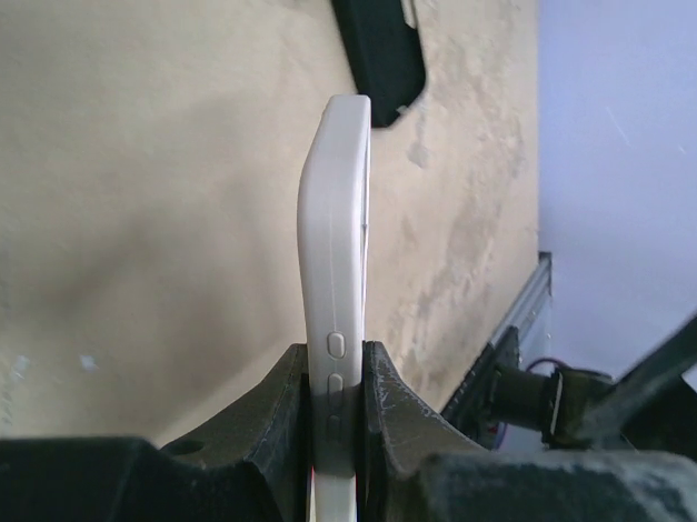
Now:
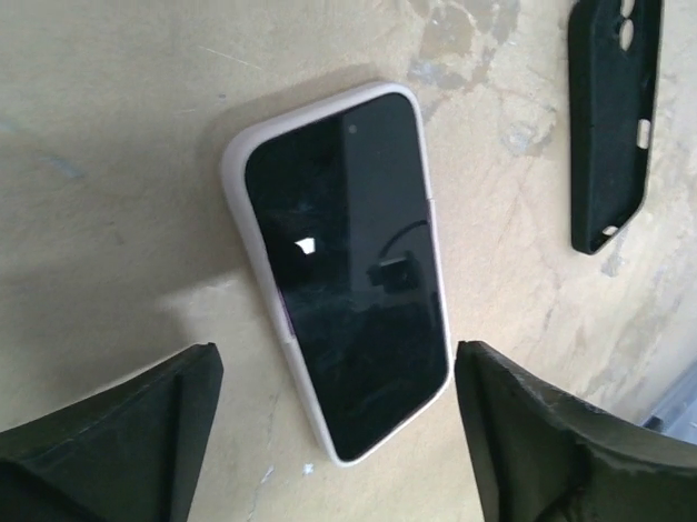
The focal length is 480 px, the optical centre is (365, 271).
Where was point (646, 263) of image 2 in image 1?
[454, 160]
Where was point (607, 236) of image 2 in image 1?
[399, 113]
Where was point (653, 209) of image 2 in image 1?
[444, 103]
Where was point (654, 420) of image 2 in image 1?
[511, 329]
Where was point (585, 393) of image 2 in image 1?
[431, 295]
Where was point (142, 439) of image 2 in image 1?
on the gripper
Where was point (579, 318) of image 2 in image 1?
[399, 208]
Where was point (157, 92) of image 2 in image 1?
out of view
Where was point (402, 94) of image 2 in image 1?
out of view
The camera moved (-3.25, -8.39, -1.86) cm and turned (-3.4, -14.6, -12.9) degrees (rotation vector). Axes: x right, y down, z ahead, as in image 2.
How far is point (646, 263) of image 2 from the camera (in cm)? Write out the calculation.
Match in image 1: (454, 160)
Lens distortion: small
With the camera's turn undone = (454, 160) rotated by (3.4, 14.6, 12.9) degrees = (621, 158)
Shift in y = 158 - 263 = -105 px
Pixels from centre = 158 - 271 = -113 px
Depth = (focal length * move down - pixels from centre * move ahead) / shift = (480 * (-8.39) - (-113) * (-1.86)) / (-105) = (-4027.2 - 210.18) / (-105) = -4237.38 / (-105) = 40.4 cm
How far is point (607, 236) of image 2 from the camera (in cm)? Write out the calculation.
Match in image 1: (399, 113)
Lens distortion: small
With the camera's turn undone = (399, 113) rotated by (3.4, 14.6, 12.9) degrees = (570, 97)
Shift in y = 97 - 236 = -139 px
Pixels from centre = 97 - 271 = -174 px
Depth = (focal length * move down - pixels from centre * move ahead) / shift = (480 * (-8.39) - (-174) * (-1.86)) / (-139) = (-4027.2 - 323.64) / (-139) = -4350.84 / (-139) = 31.3 cm
